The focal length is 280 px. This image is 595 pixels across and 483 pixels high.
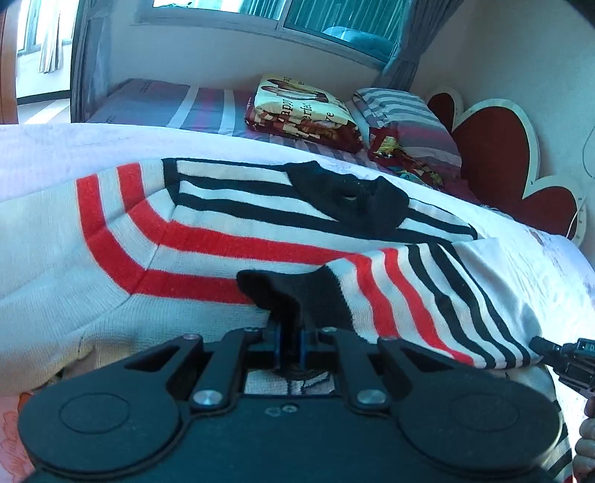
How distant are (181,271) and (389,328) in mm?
137

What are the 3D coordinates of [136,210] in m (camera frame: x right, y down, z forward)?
(-0.113, -0.030, 0.176)

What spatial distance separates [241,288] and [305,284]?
3.9 cm

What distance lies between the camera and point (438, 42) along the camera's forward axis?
124.4 centimetres

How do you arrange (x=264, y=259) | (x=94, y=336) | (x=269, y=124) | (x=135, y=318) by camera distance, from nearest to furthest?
(x=94, y=336), (x=135, y=318), (x=264, y=259), (x=269, y=124)

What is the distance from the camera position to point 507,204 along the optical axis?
108.0 cm

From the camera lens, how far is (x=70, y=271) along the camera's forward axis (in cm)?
12.5

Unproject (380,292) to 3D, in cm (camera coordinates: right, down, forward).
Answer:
(6.3, 2.9, 19.0)

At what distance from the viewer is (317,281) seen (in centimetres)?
17.3

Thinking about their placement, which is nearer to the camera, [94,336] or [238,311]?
[94,336]

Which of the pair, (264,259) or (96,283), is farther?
(264,259)

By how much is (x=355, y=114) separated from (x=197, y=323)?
151.6cm

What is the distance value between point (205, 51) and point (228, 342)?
163.2 cm

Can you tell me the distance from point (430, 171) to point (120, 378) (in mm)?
1409

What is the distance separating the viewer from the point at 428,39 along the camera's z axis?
4.015 feet

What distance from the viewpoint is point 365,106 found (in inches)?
53.00

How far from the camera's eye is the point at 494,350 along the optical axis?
0.177m

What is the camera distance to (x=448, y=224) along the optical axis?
316mm

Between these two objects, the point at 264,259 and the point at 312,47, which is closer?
the point at 264,259

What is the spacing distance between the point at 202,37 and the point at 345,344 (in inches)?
65.22

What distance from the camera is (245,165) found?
0.259 meters

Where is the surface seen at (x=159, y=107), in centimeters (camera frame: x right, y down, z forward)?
(-56.9, -61.9, 96.6)

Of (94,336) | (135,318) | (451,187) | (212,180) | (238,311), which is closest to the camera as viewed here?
(94,336)
